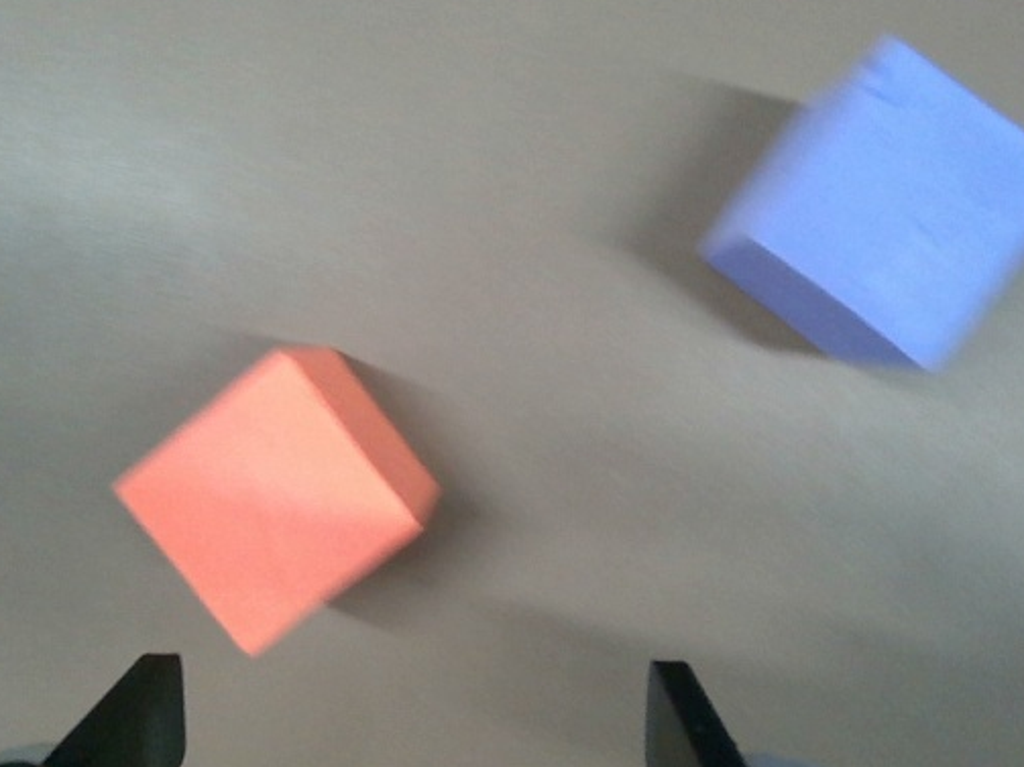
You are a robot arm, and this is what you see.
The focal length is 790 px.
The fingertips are 107 mm off the table.
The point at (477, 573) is 0 mm above the table.
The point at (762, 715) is 0 mm above the table.
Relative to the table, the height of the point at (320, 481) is 60 mm.
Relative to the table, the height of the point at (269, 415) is 60 mm.
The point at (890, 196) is 67 mm above the table.
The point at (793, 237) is 64 mm above the table.
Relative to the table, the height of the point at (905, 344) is 64 mm.
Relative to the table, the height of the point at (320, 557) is 60 mm.
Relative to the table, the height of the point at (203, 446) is 60 mm.
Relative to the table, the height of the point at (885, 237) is 66 mm.
